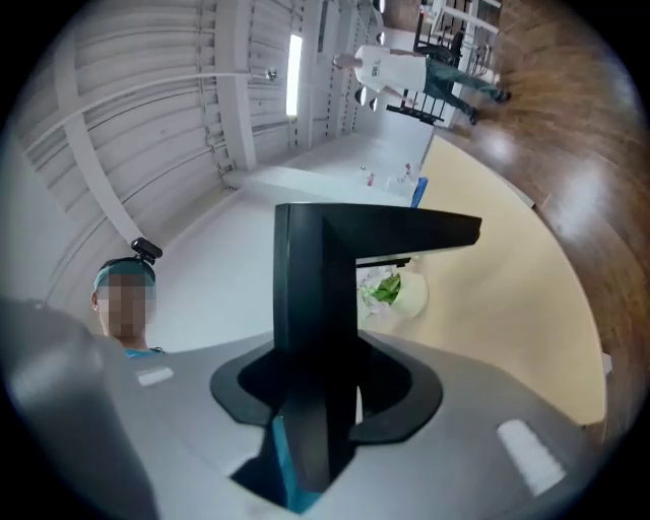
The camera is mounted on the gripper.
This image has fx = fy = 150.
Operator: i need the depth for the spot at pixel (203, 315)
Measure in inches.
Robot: 34.8 in
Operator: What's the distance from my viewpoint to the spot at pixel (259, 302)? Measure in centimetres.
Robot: 100.9 cm
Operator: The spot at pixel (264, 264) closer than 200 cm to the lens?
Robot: yes
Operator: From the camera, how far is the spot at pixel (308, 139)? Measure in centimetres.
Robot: 286.2 cm
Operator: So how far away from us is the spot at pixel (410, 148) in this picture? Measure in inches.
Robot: 173.4 in
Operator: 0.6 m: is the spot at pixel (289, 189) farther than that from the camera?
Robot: yes
